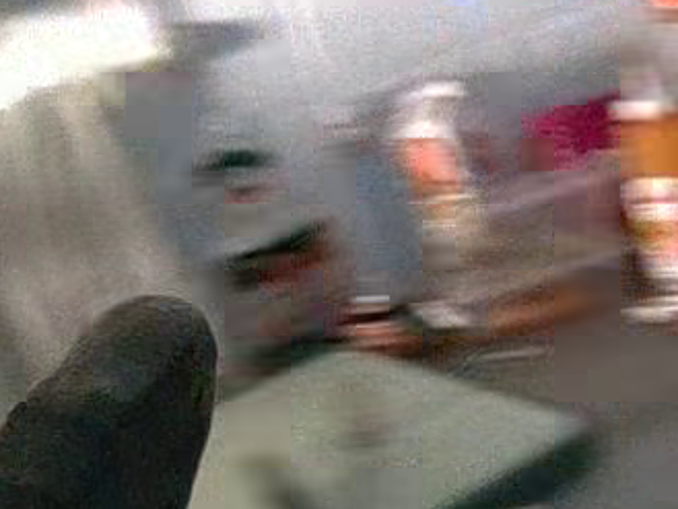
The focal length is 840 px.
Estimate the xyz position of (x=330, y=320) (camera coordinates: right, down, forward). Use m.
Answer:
(-0.007, 0.068, 0.847)

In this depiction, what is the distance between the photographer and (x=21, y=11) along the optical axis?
0.908 metres

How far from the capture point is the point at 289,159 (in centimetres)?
90.7

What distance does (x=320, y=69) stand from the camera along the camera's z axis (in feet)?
2.916

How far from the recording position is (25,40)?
35.91 inches

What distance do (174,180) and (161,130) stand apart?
0.172 ft

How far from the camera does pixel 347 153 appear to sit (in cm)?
89.8

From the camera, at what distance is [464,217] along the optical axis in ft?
2.279

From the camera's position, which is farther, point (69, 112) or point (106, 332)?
point (69, 112)

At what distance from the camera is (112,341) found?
0.285 ft

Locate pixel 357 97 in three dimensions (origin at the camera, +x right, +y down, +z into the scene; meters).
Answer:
(0.022, -0.162, 0.889)

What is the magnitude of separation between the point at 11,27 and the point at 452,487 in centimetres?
72.3

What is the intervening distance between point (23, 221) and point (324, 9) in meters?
0.399

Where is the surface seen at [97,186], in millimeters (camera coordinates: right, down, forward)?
(-253, -70, 925)

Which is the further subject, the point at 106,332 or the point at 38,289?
the point at 38,289

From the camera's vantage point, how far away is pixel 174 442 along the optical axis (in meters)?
0.087

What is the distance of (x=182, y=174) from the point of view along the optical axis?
0.909 meters

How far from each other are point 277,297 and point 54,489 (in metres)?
0.770

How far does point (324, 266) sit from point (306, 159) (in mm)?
128
